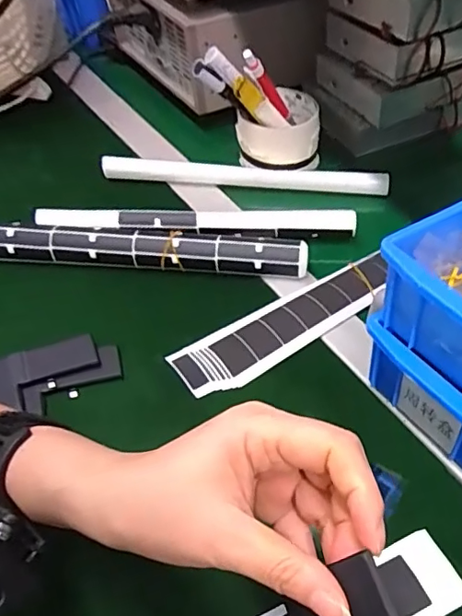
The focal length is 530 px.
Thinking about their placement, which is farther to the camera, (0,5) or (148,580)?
(0,5)

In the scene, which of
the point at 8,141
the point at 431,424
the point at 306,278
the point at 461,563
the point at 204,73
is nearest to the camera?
the point at 461,563

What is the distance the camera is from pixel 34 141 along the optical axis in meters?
0.701

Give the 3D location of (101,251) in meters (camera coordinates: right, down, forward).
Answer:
(-0.108, -0.041, 0.511)

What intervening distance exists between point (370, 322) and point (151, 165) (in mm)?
338

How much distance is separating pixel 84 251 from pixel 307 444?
1.215 ft

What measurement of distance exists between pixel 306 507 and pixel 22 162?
566 mm

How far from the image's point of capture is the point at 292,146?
598mm

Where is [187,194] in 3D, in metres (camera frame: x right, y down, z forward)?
(-0.040, -0.111, 0.621)

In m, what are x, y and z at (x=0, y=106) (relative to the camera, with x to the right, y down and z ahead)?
(-0.260, -0.221, 0.747)

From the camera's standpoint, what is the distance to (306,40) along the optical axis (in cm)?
68.6

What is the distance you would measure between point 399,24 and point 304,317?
319 mm

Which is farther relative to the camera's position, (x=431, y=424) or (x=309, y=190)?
(x=309, y=190)

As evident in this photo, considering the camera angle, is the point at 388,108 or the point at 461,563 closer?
the point at 461,563

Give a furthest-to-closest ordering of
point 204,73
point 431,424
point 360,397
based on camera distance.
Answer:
point 204,73
point 360,397
point 431,424

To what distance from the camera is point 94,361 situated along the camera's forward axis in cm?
43.2

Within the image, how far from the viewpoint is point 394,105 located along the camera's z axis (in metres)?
0.603

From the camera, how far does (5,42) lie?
669 millimetres

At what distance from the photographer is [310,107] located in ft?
2.103

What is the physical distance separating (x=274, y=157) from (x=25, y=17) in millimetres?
295

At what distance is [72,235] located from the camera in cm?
51.8

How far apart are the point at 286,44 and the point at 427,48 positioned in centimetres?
16.4

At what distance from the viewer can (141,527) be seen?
0.203 meters
